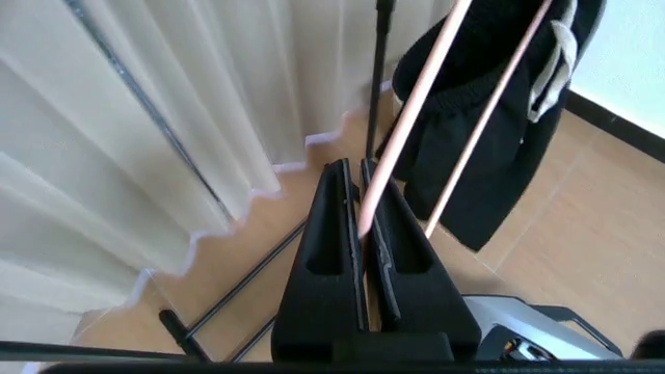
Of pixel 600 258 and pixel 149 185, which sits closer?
pixel 149 185

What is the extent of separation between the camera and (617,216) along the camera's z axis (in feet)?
3.89

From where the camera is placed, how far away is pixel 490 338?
79.2 cm

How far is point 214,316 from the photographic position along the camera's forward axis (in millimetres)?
1089

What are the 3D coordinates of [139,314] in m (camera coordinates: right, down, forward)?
(-0.617, 0.418, 1.103)

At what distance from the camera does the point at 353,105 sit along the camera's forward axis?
135.3 centimetres

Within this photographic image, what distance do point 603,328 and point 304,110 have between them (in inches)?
44.92

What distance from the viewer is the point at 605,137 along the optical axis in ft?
4.47

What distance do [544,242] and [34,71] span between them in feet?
4.61

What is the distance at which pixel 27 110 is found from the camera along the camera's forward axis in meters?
0.55

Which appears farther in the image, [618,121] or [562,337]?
[618,121]

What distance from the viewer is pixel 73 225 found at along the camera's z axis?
0.74 metres

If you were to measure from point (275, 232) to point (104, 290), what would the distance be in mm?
533

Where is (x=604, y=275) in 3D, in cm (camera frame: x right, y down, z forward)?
(89.3, 29.0, 108.7)

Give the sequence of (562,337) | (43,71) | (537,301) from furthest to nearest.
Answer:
(537,301) > (562,337) > (43,71)

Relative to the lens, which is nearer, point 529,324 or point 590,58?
point 529,324

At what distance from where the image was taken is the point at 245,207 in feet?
4.00

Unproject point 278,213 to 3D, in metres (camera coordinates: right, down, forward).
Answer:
(-0.183, 0.099, 1.258)

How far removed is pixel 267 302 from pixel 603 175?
1.32 m

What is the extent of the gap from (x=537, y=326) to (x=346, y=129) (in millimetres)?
952

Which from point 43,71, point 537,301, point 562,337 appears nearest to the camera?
point 43,71

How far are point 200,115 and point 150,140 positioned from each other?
4.84 inches

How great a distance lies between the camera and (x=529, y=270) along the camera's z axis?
111.3 centimetres
